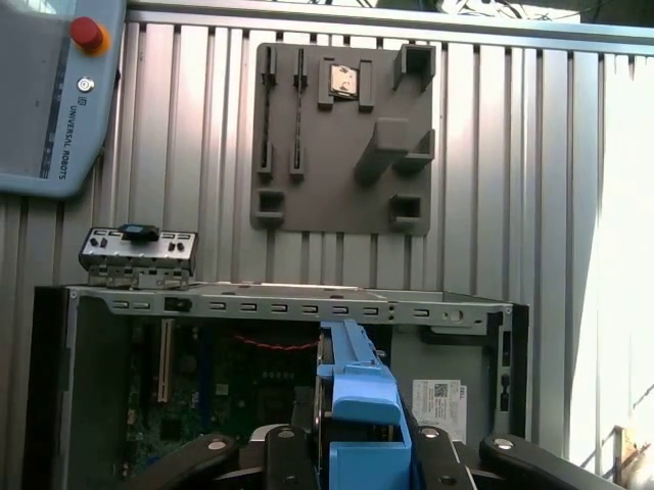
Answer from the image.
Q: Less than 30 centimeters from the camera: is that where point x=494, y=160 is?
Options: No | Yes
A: No
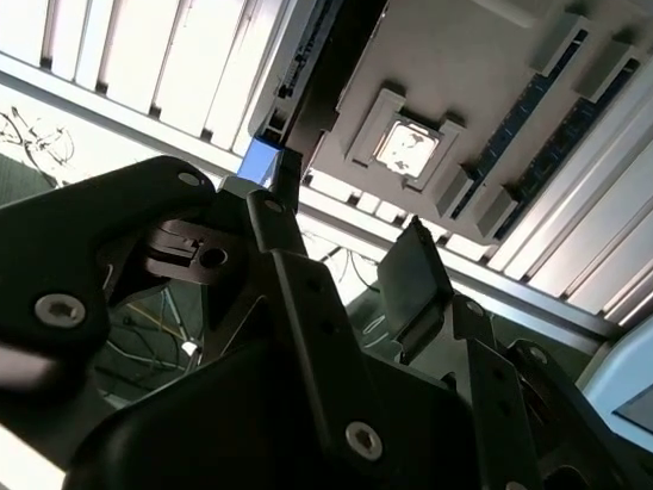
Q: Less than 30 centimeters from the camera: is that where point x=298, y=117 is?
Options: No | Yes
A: Yes
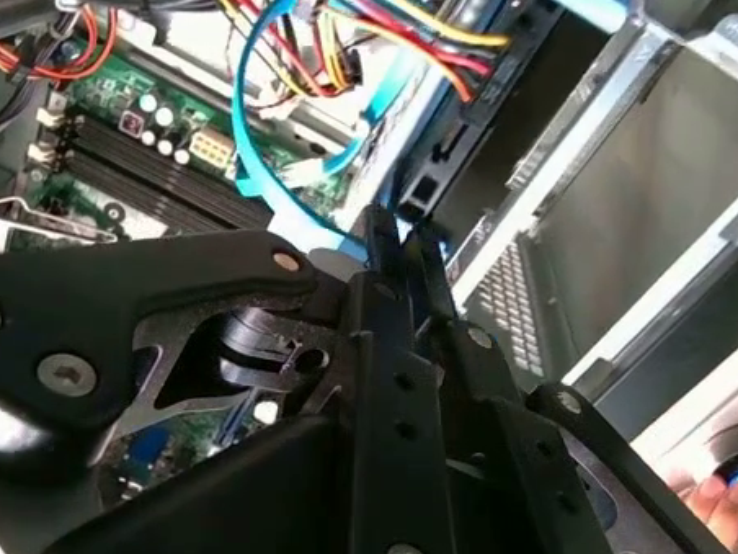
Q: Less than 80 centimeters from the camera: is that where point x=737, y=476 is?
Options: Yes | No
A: Yes
